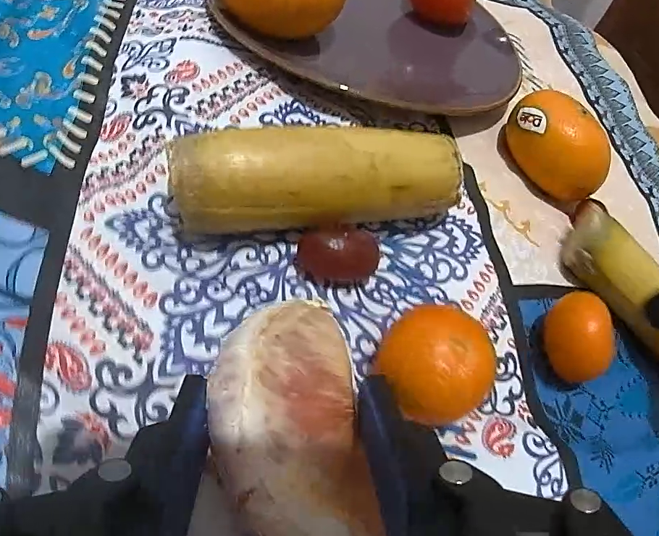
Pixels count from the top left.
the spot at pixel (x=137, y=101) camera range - 17.2 centimetres
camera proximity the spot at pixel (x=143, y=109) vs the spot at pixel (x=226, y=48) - the spot at pixel (x=143, y=109)
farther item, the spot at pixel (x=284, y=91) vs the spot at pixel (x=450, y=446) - the spot at pixel (x=284, y=91)
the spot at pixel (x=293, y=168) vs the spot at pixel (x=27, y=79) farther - the spot at pixel (x=27, y=79)
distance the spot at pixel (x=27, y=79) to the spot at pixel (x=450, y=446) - 23.4 centimetres
